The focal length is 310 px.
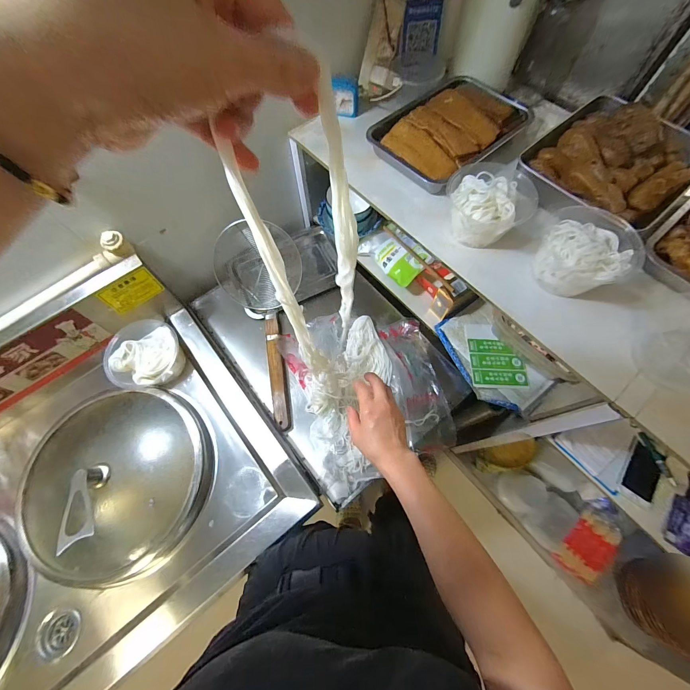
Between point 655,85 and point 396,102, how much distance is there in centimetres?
48.3

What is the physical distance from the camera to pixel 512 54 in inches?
24.23

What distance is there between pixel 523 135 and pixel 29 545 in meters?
1.32

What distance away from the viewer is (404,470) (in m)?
0.39

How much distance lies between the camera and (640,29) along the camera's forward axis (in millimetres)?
535

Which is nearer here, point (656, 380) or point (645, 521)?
point (656, 380)

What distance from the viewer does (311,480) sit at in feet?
2.08

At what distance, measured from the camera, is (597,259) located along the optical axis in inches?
17.71

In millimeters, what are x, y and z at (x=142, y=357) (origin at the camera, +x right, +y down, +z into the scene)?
(-392, 23, 594)

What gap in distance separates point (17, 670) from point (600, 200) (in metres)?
1.21

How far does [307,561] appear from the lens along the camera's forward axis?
41.3 cm

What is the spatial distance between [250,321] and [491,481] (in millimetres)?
990

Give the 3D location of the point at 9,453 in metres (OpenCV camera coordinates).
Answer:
(-0.657, 0.213, 0.603)

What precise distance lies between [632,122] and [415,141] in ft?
1.26

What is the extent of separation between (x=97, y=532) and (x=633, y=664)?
2033mm

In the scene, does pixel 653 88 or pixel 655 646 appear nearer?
pixel 653 88

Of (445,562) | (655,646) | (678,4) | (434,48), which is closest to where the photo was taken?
(445,562)

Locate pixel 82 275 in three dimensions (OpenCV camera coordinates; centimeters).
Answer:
(-49.5, -13.1, 58.0)

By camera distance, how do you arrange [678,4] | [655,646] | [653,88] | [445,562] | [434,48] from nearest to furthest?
1. [445,562]
2. [678,4]
3. [653,88]
4. [434,48]
5. [655,646]

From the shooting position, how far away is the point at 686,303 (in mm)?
500

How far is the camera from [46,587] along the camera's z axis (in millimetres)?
530

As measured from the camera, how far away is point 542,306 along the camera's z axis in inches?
20.49

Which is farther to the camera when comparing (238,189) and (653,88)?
(653,88)
